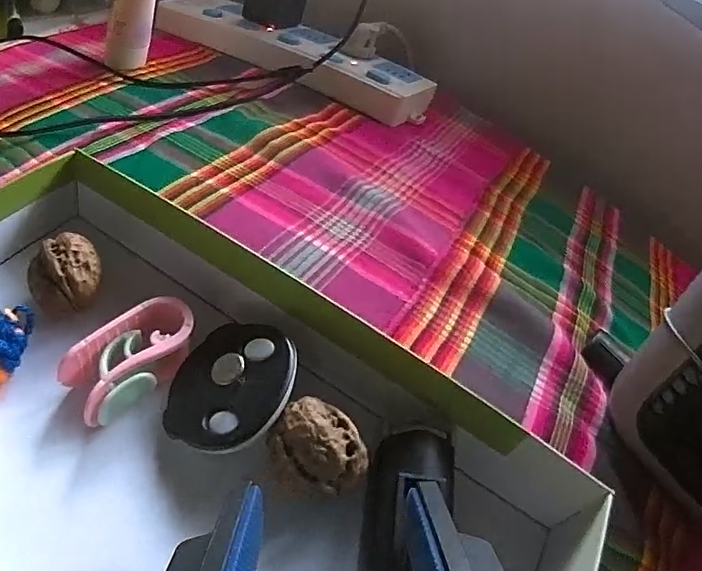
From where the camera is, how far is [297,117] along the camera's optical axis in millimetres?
329

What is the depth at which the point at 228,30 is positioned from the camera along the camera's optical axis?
0.379 m

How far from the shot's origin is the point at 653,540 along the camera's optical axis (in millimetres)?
174

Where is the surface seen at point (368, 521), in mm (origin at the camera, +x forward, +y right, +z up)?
(140, 6, -70)

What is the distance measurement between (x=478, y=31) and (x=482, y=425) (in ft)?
1.419

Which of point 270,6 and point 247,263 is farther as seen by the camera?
point 270,6

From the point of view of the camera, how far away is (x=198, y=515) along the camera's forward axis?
0.132m

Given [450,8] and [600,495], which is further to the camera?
[450,8]

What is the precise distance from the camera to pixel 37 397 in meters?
0.140

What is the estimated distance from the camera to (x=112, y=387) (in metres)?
0.137

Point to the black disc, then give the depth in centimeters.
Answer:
[230, 387], 14.5 centimeters

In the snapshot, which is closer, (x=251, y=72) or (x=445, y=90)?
(x=251, y=72)

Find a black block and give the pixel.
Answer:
[399,526]

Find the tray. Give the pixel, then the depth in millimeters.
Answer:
(267, 271), 165 millimeters

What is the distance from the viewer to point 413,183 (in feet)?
1.019

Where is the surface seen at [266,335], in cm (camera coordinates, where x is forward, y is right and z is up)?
(15.9, -2.7, -1.6)

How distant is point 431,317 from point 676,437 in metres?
0.125

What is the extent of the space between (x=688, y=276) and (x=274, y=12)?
426 millimetres

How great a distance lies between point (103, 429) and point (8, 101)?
25.4 cm

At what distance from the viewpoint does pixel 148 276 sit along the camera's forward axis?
18.8cm
